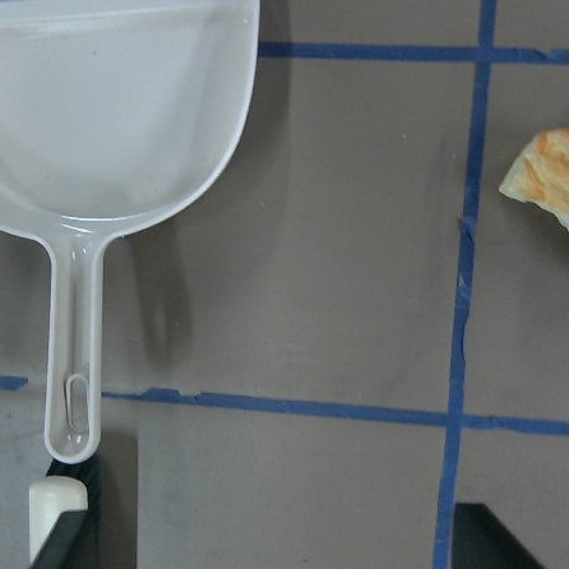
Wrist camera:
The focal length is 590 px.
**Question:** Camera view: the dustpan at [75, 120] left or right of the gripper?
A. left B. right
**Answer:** A

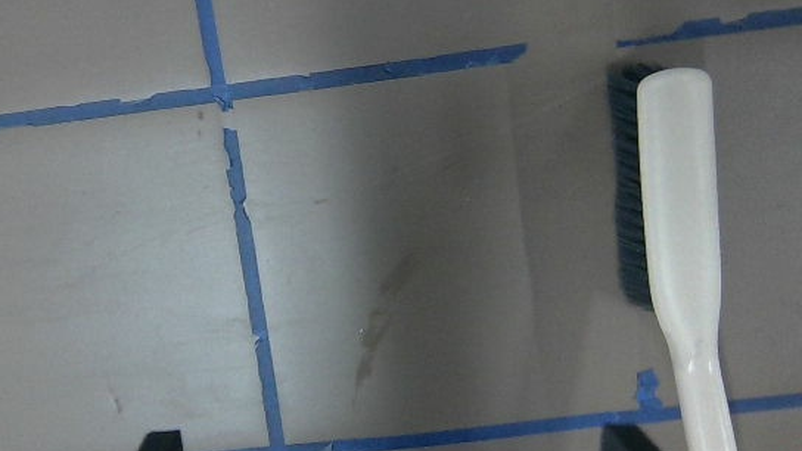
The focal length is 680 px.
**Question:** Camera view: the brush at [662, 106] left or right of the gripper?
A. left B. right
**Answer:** B

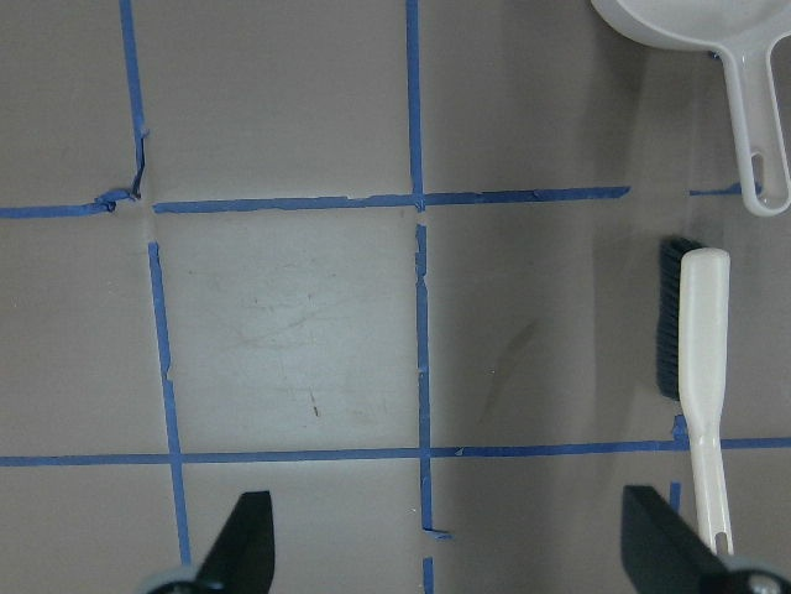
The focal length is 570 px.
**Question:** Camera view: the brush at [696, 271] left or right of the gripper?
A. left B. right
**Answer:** B

